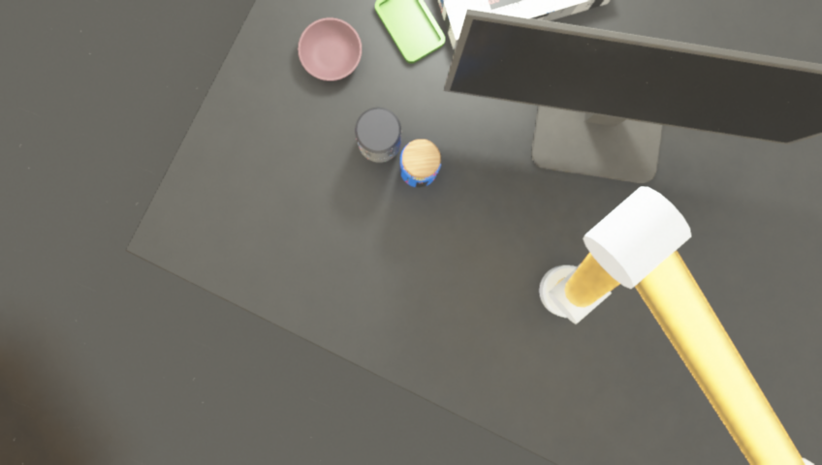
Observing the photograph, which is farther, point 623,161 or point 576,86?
point 623,161

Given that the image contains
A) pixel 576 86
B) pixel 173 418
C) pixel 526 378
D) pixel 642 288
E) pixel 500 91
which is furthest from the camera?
pixel 173 418

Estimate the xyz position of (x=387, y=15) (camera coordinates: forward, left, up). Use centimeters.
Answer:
(122.4, 4.1, 37.8)

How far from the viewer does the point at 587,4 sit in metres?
1.203

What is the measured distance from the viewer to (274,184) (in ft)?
3.971

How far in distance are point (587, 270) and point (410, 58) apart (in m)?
0.554

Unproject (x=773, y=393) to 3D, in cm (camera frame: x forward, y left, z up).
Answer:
(121.7, -62.8, -28.0)

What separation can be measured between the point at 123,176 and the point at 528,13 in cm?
119.8

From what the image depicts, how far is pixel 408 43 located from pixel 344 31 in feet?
0.368

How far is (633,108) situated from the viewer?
105.0 centimetres

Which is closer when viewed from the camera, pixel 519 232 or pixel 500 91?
pixel 500 91

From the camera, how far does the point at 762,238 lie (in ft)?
4.027

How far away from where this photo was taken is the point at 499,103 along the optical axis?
1226 millimetres

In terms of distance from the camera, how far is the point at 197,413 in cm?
184.0

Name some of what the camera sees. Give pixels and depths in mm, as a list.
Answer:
- tray (410, 27): 1224 mm
- can (378, 134): 1108 mm

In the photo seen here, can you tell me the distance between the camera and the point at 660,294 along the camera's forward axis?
2.200 feet

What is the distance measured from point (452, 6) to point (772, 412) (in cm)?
77.9

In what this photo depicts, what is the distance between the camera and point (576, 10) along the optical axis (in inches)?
47.90
